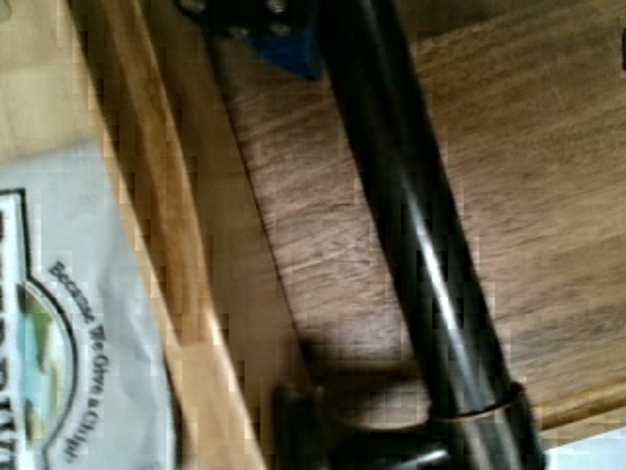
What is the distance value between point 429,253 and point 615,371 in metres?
0.112

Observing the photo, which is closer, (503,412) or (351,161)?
(503,412)

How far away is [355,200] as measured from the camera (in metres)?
0.216

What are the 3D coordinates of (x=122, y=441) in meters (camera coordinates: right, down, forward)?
(-0.067, 0.072, 0.219)

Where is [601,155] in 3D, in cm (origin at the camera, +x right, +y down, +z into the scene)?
(10.2, -2.8, 20.8)

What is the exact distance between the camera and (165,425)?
0.709ft

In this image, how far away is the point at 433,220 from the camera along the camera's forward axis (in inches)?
5.62

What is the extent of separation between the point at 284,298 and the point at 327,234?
2.8cm

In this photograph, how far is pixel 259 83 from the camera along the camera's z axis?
0.718 feet

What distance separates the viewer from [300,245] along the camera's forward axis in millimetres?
219

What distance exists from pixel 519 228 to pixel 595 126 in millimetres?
45

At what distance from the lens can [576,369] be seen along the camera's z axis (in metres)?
0.210

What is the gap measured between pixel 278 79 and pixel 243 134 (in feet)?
0.077

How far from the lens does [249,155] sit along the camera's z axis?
0.721 ft

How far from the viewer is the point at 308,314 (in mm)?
219

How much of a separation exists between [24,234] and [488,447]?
0.166 meters

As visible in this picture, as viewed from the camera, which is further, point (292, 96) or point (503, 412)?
point (292, 96)

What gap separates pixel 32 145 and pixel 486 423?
17.8 centimetres

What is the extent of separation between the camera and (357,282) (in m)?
0.217

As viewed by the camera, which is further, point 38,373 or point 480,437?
point 38,373

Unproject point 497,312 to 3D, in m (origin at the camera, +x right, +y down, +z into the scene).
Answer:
(0.066, 0.028, 0.212)
